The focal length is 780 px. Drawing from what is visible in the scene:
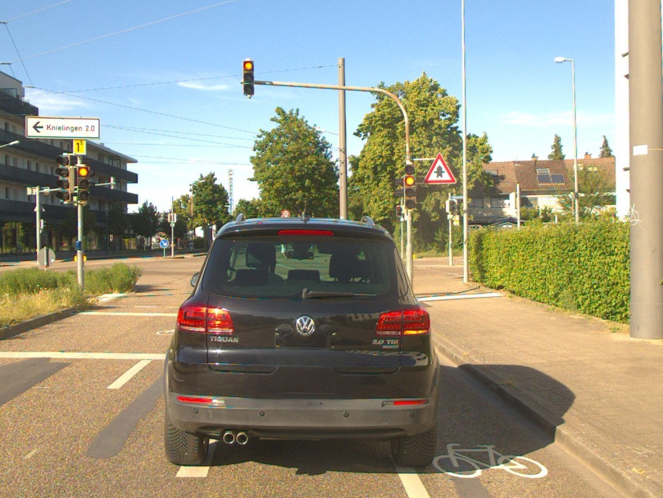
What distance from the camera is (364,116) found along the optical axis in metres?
50.5

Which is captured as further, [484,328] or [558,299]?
[558,299]

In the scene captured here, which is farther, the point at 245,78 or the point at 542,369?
the point at 245,78

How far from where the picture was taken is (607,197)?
62057 millimetres

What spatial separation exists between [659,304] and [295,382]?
7692 mm

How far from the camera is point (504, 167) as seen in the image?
251 feet

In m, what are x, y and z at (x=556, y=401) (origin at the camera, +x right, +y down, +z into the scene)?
(2.01, 1.30, 7.00)

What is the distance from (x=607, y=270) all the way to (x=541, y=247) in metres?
3.50

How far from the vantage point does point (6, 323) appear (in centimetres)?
1156

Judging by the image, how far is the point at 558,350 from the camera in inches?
391

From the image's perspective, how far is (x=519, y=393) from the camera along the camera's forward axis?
24.4 ft

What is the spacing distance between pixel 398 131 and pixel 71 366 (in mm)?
41680

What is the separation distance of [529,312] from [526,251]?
3138 millimetres

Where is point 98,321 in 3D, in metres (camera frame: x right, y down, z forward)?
(-4.30, 1.26, 14.23)

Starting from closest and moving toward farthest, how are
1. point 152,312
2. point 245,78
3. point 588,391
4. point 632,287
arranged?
point 588,391 < point 632,287 < point 152,312 < point 245,78

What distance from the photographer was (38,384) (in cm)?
803

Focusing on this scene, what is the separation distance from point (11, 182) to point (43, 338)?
204 ft

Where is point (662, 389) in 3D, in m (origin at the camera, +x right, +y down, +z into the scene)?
(3.11, 1.26, 7.37)

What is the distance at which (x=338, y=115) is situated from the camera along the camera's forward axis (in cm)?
5157

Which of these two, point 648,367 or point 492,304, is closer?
point 648,367

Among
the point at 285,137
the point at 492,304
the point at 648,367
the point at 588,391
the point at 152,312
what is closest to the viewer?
the point at 588,391

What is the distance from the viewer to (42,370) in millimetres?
8980

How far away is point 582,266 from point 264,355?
1090 centimetres
